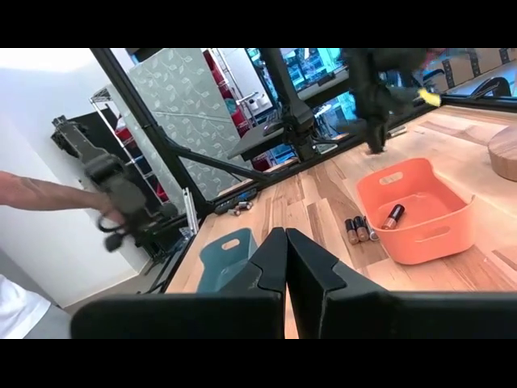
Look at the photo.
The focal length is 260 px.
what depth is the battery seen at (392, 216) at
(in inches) 14.1
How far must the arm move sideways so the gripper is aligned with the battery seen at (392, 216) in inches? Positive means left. -6.7
